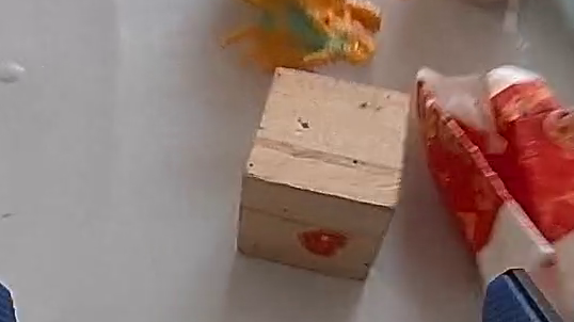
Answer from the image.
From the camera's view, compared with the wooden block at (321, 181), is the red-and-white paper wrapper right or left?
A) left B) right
B) right
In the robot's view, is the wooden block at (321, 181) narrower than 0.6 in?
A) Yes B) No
B) No
